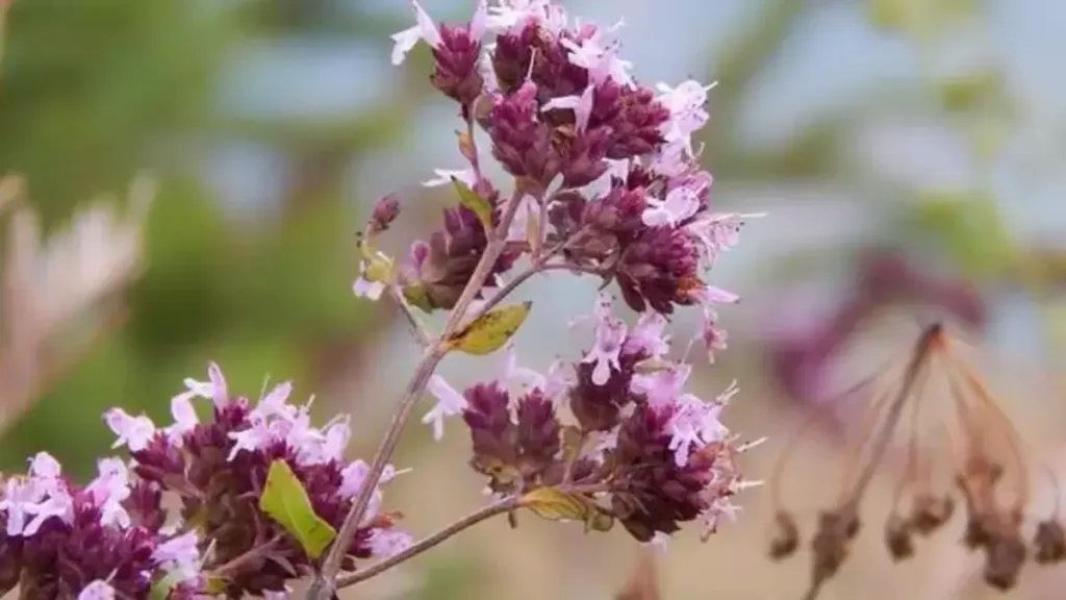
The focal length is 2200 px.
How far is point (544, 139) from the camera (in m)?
0.170
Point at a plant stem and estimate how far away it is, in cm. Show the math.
Pixel: (429, 542)
Endpoints: (337, 589), (516, 499)
Span in pixels = √((516 − 337)² + (589 − 499)²) = 200 px
Physical span ≈ 1.5 cm
Depth = focal length × physical span ÷ span in pixels = 2200 × 1.5 ÷ 200 = 16.5 cm
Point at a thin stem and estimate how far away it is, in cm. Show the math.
Pixel: (894, 414)
Endpoints: (847, 511), (937, 324)
Span in pixels = √((937 − 847)² + (511 − 324)²) = 208 px
Physical span ≈ 2.2 cm
Depth = focal length × physical span ÷ span in pixels = 2200 × 2.2 ÷ 208 = 23.3 cm
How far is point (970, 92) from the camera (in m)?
0.335
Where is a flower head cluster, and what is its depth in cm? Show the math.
Pixel: (607, 431)
Endpoints: (431, 390), (751, 482)
Span in pixels = √((751 − 431)² + (482 − 390)²) = 333 px
Physical span ≈ 2.6 cm
Depth = focal length × physical span ÷ span in pixels = 2200 × 2.6 ÷ 333 = 17.2 cm
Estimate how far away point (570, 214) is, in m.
0.173
